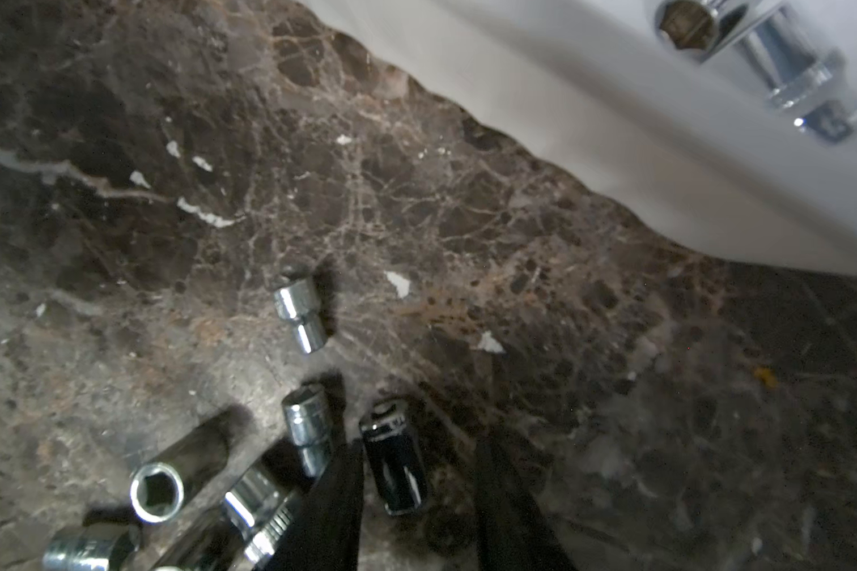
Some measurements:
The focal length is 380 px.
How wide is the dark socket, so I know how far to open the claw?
1.3 cm
